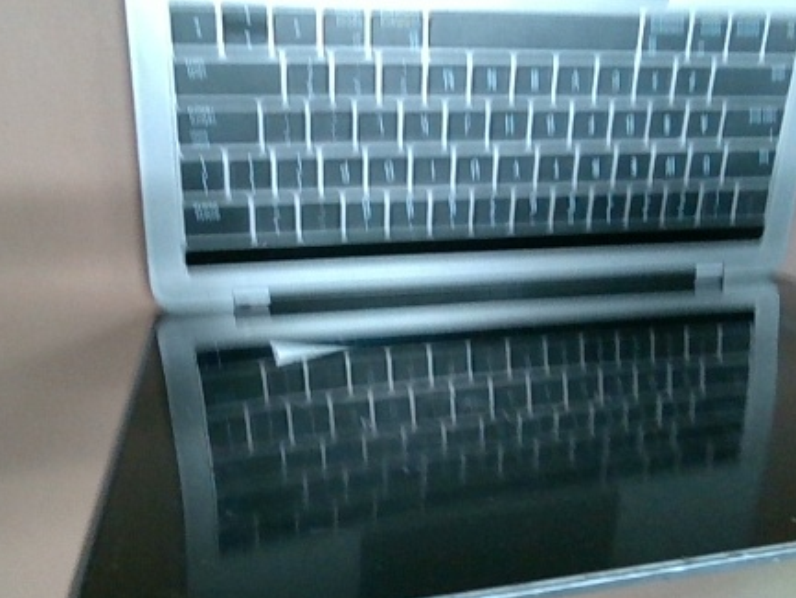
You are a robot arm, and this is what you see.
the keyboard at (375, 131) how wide I'd estimate 0.095 m.
